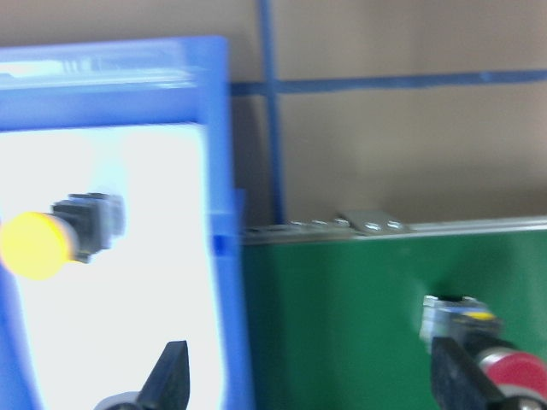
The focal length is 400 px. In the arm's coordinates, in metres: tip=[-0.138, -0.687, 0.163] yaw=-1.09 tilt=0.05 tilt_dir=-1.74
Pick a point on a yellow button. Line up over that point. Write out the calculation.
Yellow button: pixel (37, 241)
Going straight down, the gripper lands at: (289, 274)
Gap right in the image: about -0.138 m
Gap up in the image: about 0.035 m
Image right, in the arm's axes = (cos(yaw), sin(yaw)) = (cos(-1.09), sin(-1.09)) = (0.462, -0.887)
Image up, in the arm's axes = (-sin(yaw), cos(yaw)) = (0.887, 0.462)
Move = gap right * image right + gap up * image up = -0.138 * (0.462, -0.887) + 0.035 * (0.887, 0.462) = (-0.033, 0.139) m
Target = tip + move = (-0.138, -0.687) + (-0.033, 0.139) = (-0.171, -0.548) m
Length of the move = sqrt((-0.033)^2 + 0.139^2) = 0.143 m
Already lined up (within 0.02 m)? 0.143 >= 0.02, so no
